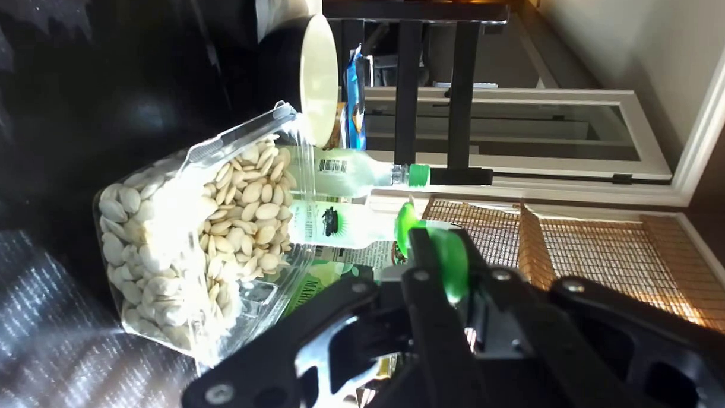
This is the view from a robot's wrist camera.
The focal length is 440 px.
So how far is point (720, 350) from the point located at (453, 263) in mm? Roughly is fine.
Answer: roughly 70 millimeters
What's the camera's distance to point (548, 396) in mm? Roughly is fine.
Answer: roughly 85 millimeters
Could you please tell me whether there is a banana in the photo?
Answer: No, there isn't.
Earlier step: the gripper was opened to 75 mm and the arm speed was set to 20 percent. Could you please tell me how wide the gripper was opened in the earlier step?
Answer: The gripper was opened to 75 mm.
Need to know the nearer one: point (720, 350) or the point located at (453, 263).
Answer: point (720, 350)
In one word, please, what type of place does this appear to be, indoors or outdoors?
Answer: Indoors
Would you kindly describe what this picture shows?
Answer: A black gripper with green tips reaches over a dark, shiny surface holding a clear plastic container of pale seeds, with green-capped bottles and a chair nearby.
